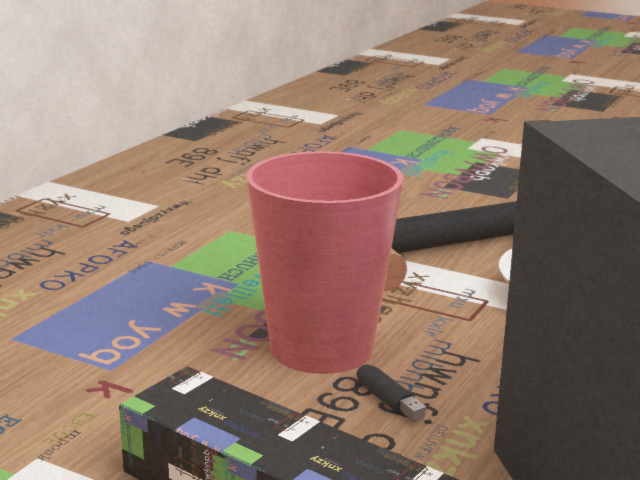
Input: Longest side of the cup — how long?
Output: 0.129 m
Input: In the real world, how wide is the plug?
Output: 0.013 m
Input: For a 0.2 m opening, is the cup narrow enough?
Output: yep
